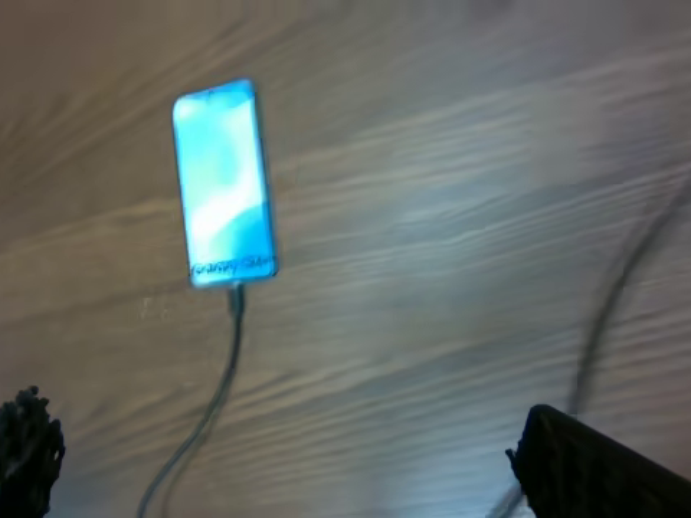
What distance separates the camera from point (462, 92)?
1.104ft

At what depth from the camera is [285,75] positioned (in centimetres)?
36.4

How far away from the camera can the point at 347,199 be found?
35.3cm

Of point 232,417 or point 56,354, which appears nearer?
point 232,417

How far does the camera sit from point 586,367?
1.048 feet

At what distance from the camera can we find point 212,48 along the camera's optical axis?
1.242 feet

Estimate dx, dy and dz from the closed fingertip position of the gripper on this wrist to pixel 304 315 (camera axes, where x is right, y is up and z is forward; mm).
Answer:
(-22, -9, 265)

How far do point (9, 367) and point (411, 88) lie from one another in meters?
0.447

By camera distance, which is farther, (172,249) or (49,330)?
(49,330)

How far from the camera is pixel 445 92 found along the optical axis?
33.9 cm

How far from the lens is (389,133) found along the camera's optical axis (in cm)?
34.7

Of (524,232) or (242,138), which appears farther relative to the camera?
(242,138)

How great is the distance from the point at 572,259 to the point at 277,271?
0.675 ft

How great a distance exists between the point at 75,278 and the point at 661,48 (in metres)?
0.479

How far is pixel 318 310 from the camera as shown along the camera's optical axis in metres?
0.357

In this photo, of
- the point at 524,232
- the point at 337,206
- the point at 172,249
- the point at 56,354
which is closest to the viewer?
the point at 524,232

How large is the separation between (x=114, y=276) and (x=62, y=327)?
7.5 cm

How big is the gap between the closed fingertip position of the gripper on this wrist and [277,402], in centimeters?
28.4

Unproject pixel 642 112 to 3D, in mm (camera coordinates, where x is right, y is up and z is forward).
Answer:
(186, 92, 314)

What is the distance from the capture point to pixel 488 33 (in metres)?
0.333

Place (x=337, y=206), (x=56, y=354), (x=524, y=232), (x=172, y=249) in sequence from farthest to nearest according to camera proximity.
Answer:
(x=56, y=354), (x=172, y=249), (x=337, y=206), (x=524, y=232)

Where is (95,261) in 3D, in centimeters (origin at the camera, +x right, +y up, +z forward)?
(-22.6, -0.2, 40.1)

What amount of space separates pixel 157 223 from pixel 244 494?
0.235 metres

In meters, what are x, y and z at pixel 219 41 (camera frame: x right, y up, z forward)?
(-0.105, 0.181, 0.377)

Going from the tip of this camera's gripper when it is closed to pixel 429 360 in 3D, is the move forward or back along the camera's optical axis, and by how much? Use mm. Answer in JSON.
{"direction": "forward", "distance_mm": 246}

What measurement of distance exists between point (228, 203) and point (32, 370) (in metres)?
0.260

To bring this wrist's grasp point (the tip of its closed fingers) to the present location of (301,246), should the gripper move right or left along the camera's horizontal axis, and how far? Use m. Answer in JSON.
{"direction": "left", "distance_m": 0.025}
